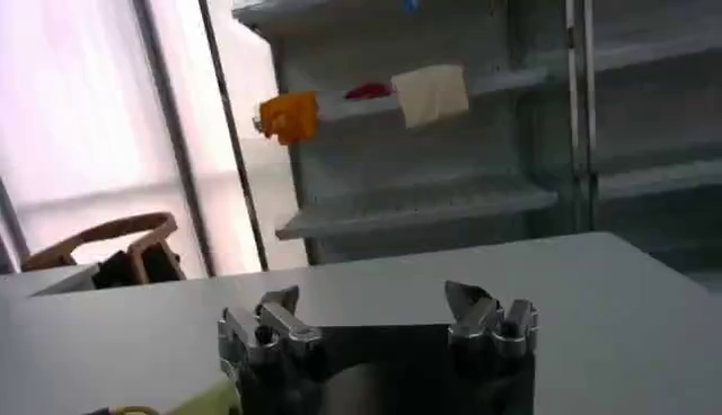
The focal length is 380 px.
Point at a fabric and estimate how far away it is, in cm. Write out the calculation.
Pixel: (432, 94)
Edge pixels: (400, 102), (464, 85)
Size in pixels = √((464 − 400)² + (102 − 85)²) = 66 px
Physical size ≈ 18.8 cm
Distance from the camera = focal length × physical size / size in pixels = 380 × 18.8 / 66 = 108.2 cm
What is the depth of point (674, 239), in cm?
129.7
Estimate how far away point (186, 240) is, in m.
2.025
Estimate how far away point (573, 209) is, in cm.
102.5
